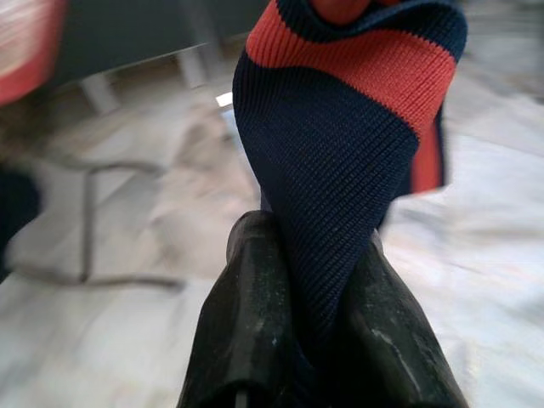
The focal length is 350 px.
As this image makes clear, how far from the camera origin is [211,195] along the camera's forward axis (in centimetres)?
105.9

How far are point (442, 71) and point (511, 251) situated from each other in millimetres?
981

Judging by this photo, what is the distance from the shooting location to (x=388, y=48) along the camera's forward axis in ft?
0.20

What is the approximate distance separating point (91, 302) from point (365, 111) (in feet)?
3.27

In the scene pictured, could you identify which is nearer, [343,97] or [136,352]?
[343,97]

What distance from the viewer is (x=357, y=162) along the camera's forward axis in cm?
6.2

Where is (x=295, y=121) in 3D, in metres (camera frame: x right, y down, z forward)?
(0.004, -0.017, 0.070)

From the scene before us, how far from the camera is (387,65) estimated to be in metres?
0.06

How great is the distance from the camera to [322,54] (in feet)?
0.22

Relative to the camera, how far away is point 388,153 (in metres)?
0.06

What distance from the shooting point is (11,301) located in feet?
3.01

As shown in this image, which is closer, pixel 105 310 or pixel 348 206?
pixel 348 206

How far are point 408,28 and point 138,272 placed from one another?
0.96 metres

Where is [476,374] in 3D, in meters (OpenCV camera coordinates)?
(0.422, 0.354, 0.717)

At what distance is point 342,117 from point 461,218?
98.4 cm

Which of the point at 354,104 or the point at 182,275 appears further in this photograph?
the point at 182,275

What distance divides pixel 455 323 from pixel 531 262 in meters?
0.26

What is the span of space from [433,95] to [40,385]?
3.387 ft

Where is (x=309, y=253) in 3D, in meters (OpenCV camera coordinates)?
(0.006, 0.009, 0.061)

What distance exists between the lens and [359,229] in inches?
2.46

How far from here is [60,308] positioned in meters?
0.89
